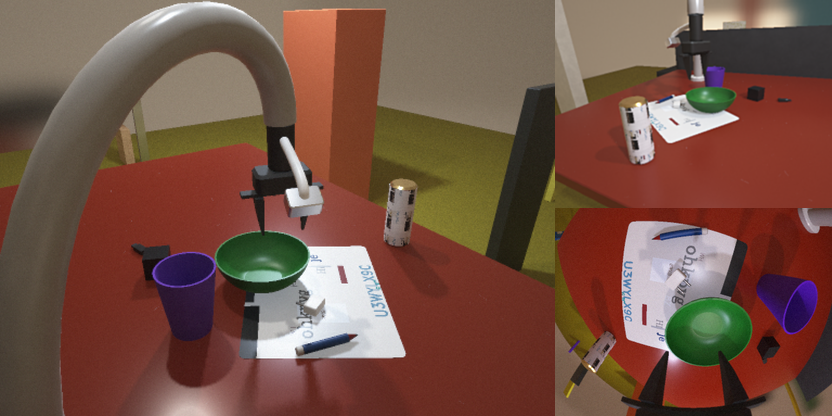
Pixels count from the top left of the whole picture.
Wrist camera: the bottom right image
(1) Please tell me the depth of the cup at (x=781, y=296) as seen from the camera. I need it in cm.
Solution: 11.6
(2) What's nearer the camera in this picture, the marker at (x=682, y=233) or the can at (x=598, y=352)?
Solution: marker
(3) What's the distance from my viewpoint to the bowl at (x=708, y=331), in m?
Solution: 0.250
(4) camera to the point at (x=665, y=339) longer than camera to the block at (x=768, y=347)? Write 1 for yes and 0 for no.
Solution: 0
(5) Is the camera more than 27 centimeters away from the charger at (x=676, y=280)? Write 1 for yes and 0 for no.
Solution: 0
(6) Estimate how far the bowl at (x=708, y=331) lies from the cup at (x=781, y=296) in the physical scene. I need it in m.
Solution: 0.173
